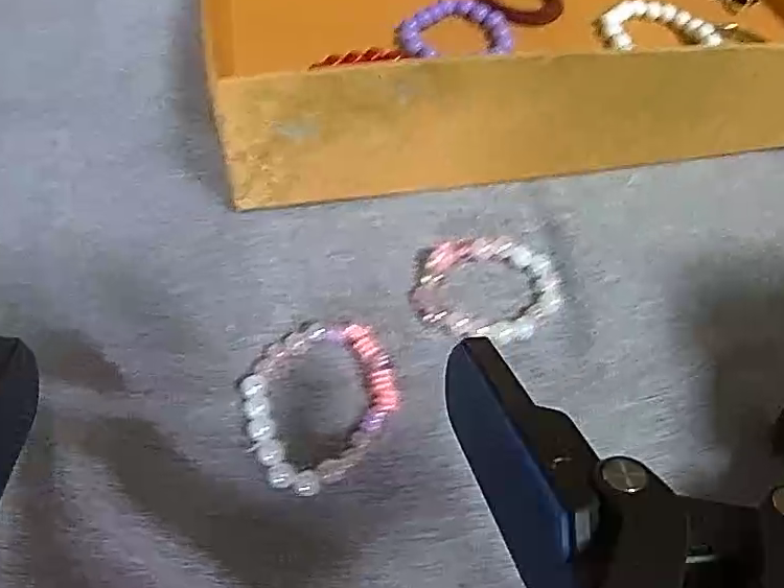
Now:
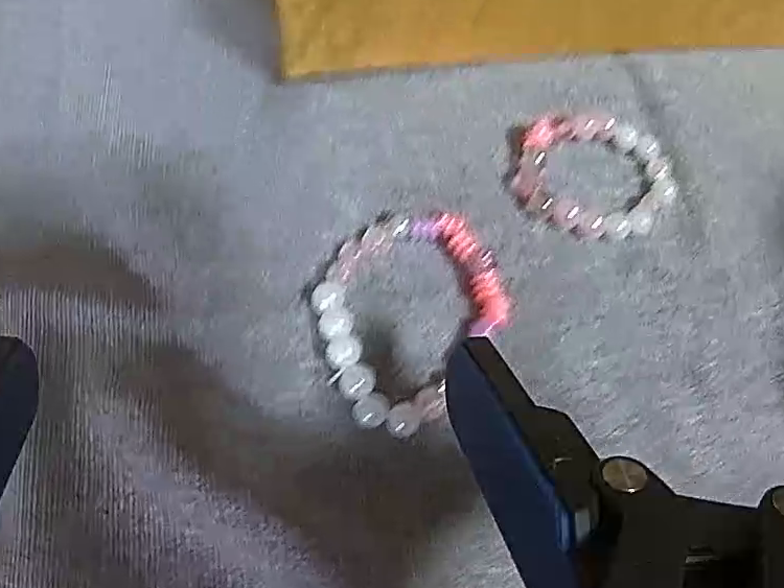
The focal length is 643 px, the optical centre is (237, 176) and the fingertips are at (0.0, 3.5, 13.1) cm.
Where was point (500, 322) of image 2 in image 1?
[391, 410]
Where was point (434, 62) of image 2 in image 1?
[359, 195]
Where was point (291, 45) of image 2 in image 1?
[238, 184]
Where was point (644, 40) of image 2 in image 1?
[552, 167]
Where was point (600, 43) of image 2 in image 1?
[509, 173]
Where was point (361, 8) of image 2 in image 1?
[293, 157]
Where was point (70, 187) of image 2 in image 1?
[54, 289]
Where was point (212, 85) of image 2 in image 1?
[176, 210]
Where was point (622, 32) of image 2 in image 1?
[530, 163]
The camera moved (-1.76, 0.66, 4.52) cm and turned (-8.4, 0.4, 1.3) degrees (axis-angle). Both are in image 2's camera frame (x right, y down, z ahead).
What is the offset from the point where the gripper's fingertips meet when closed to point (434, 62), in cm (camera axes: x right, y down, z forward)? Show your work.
In image 1: (359, 195)
Lens distortion: too large to triangulate
Estimated depth ≈ 19.1 cm
Right of the camera ≈ 6.1 cm
Down from the camera ≈ -3.6 cm
Offset = (right, down, depth) − fingertips = (6.1, -3.6, 19.1) − (0.0, 3.5, 13.1) = (6.1, -7.1, 6.0) cm
Would closing now pinch that exact spot? no
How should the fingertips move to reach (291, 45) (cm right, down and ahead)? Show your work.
In image 1: (238, 184)
Lens distortion: small
Without the rotation = (238, 184) rotated by (8.4, -0.4, -1.3) degrees = (233, 89)
Parallax in x = 233 − 291 = -58 px
Pixels from centre = 233 − 237 = -4 px
Depth = (focal length × move right − pixels from centre × move ahead) ÷ parallax = (643 × (-1.76) − (-4) × 4.52) ÷ (-58) = (-1131.68 − (-18.08)) ÷ (-58) = -1113.6 ÷ (-58) = 19.2 cm
Right of the camera = (x − centre x) × depth ÷ focal length = (291 − 237) × 19.2 ÷ 643 = 1.6 cm
Down from the camera = (y − centre y) × depth ÷ focal length = (45 − 176) × 19.2 ÷ 643 = -3.9 cm
Offset = (right, down, depth) − fingertips = (1.6, -3.9, 19.2) − (0.0, 3.5, 13.1) = (1.6, -7.4, 6.1) cm
Would closing now pinch that exact spot? no
